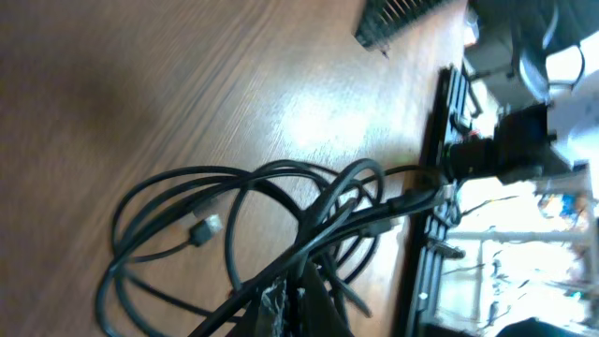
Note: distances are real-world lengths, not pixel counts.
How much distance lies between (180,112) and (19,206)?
0.126 metres

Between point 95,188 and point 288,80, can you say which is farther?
point 288,80

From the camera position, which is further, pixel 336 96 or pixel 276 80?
pixel 336 96

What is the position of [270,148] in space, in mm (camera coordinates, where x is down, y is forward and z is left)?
(-21, 312, 31)

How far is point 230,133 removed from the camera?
28.8 cm

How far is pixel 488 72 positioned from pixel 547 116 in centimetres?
233.0

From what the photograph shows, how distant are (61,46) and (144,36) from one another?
0.060m

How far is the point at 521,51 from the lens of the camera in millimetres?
2024

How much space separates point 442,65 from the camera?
0.566 meters

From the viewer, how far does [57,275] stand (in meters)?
0.198

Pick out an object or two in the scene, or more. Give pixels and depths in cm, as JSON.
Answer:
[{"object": "small pale plug", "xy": [201, 227], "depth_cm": 24.7}]

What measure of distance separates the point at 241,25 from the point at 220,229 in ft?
0.681

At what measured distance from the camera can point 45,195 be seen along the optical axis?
0.657 feet

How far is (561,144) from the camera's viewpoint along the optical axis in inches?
13.40

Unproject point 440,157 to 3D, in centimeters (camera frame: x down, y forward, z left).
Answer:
(-1.8, 46.8, -21.7)

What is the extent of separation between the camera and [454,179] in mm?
460

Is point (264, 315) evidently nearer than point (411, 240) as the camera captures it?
Yes

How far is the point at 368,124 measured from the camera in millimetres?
412
